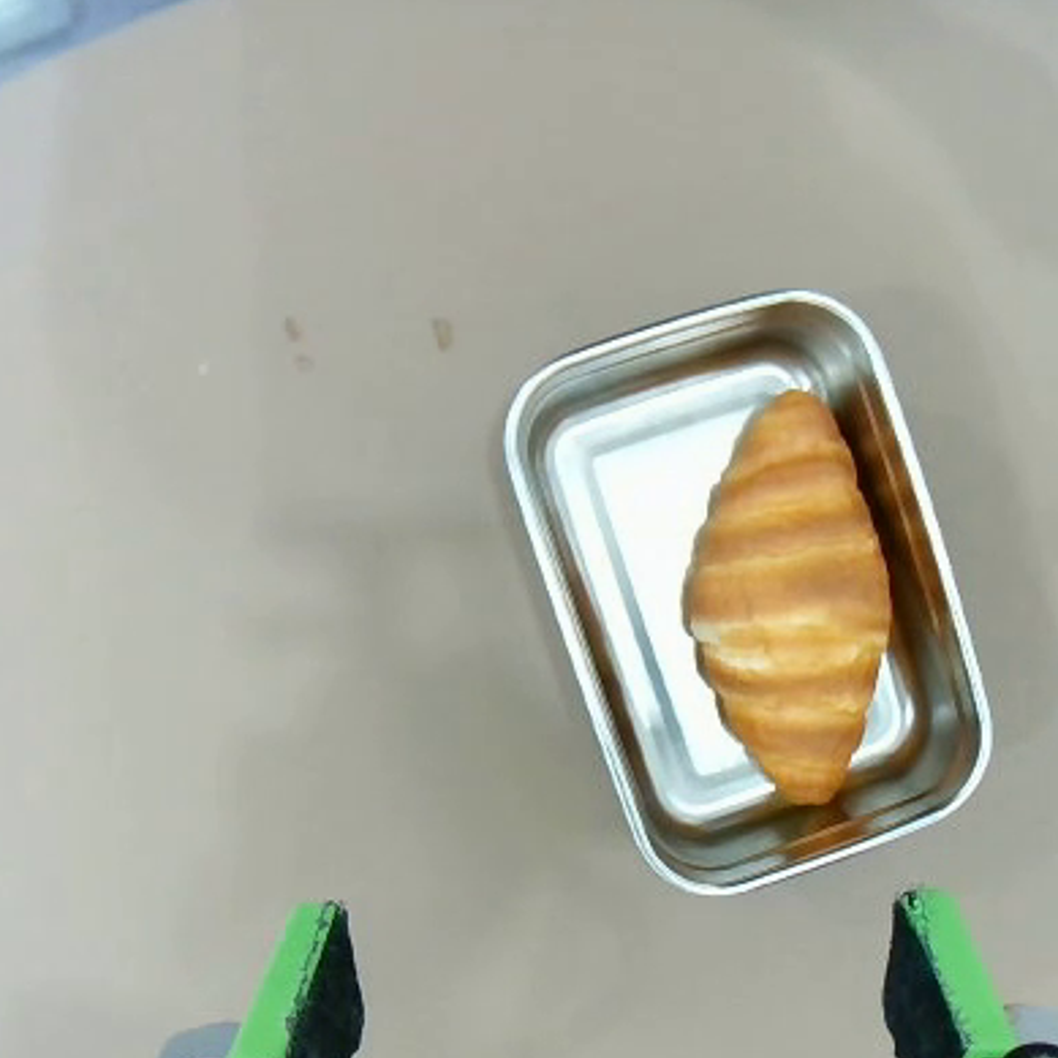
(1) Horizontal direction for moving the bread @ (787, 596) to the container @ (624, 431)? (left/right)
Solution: Left
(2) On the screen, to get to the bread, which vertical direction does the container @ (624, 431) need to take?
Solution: Down
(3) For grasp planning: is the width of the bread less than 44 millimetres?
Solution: No
